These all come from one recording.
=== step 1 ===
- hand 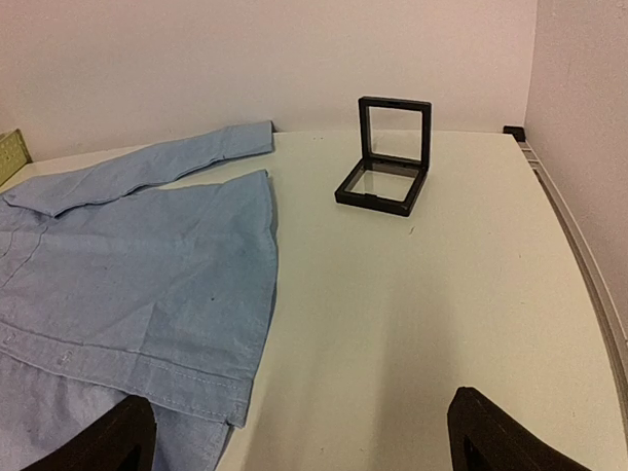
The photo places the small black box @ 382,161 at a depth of 350 millimeters.
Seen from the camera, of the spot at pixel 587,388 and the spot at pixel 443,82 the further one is the spot at pixel 443,82.
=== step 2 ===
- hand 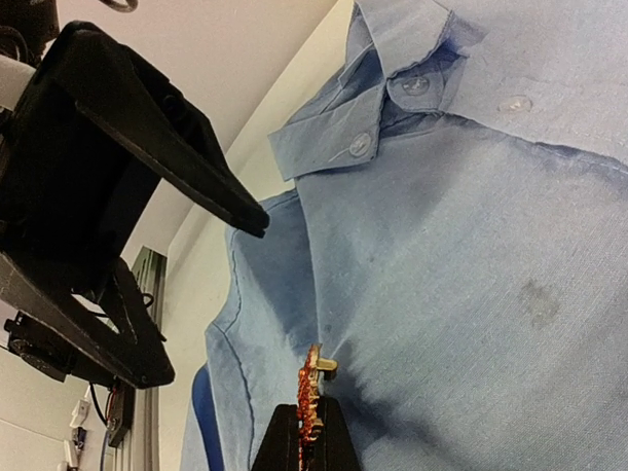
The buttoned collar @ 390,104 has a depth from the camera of 165 millimeters.
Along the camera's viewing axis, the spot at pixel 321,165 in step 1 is 377 millimeters out.
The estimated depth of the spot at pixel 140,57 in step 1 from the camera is 440 millimeters.
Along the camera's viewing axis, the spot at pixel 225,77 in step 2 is 410 millimeters out.
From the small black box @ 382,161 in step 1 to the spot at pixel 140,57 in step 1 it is 390 millimeters.
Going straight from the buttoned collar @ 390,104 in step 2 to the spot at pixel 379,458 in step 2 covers 153 millimeters.
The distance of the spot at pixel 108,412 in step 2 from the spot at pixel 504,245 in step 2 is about 424 millimeters.
